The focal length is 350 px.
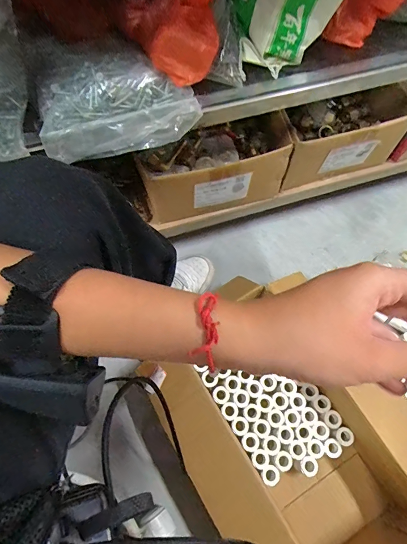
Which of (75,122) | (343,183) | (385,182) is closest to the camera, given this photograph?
(75,122)

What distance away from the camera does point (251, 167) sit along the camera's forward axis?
519 mm

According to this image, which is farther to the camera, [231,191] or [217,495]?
[231,191]

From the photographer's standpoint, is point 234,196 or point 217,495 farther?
point 234,196

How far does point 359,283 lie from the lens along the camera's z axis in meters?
0.17

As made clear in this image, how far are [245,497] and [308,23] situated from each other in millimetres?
593

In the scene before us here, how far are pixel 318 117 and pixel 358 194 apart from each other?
21.8 cm

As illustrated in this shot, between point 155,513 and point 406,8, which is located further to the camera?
point 155,513

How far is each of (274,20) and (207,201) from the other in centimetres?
25.5

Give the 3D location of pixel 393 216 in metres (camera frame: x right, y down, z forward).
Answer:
(0.403, -0.117, 0.747)

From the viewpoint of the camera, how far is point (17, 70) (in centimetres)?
32.9

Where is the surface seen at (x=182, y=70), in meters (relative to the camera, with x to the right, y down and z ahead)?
(-0.022, -0.212, 0.371)

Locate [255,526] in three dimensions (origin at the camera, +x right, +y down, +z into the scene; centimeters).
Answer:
(7.0, 34.2, 47.5)

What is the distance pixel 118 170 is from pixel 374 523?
62.6 centimetres

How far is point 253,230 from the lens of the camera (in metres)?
0.72

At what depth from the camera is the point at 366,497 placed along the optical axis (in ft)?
1.77

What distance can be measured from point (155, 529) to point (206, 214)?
0.47m

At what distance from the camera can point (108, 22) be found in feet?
1.31

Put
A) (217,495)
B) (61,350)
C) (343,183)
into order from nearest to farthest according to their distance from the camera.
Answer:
(61,350) → (217,495) → (343,183)

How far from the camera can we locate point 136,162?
501mm

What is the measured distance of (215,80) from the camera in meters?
0.40

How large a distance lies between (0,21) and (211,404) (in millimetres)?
487

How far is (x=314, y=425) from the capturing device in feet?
1.81
